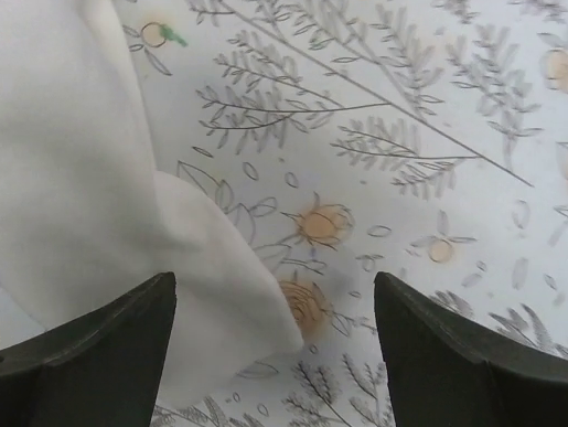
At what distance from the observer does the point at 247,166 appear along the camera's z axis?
0.526ft

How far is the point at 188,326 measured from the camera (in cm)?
16.4

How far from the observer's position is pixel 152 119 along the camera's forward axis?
15.6 cm

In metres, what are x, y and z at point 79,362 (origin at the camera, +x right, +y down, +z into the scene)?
(-0.038, 0.028, 0.078)

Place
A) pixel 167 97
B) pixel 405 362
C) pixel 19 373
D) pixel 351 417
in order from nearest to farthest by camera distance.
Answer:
pixel 19 373, pixel 405 362, pixel 167 97, pixel 351 417

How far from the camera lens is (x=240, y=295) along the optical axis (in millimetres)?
164

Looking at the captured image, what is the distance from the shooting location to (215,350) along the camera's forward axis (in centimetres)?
17.0

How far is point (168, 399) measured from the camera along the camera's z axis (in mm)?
172

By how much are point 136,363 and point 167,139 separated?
0.268ft

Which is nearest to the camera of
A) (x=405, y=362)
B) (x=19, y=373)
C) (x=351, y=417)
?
(x=19, y=373)

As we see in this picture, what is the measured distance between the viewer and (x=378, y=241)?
169mm

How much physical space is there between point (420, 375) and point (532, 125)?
109 millimetres

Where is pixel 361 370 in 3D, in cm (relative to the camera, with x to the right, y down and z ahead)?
(3.3, 6.7, 18.2)

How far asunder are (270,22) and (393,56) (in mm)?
44

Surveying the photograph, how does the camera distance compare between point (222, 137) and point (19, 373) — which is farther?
point (222, 137)

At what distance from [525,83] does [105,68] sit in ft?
0.46

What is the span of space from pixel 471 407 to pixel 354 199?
0.322 feet

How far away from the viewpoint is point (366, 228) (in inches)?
6.59

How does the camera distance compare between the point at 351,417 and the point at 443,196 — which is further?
the point at 351,417

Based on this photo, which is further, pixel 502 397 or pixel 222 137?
pixel 222 137

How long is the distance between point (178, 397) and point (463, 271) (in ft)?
0.41

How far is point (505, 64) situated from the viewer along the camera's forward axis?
0.505ft

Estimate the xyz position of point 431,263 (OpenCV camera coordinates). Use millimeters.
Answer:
(58, 20, 171)
